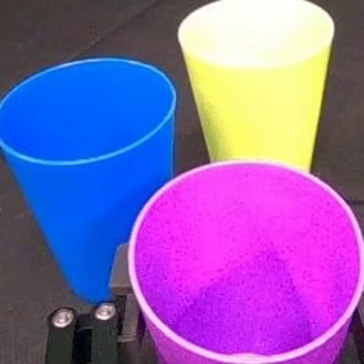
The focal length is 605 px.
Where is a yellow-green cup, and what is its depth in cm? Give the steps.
Position in the image: (254, 80)
Opposite edges: (187, 70), (325, 86)
Span in the image = √((325 − 187)² + (86 − 70)²) = 139 px
True span ≈ 5.6 cm
Distance = focal length × true span ÷ span in the image = 605 × 5.6 ÷ 139 = 24.4 cm
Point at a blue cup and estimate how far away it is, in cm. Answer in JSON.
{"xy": [88, 161], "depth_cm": 18.3}
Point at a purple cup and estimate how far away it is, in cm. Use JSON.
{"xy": [245, 266], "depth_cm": 19.2}
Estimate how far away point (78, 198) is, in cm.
19.2
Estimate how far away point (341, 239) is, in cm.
16.9
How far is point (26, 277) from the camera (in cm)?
25.1
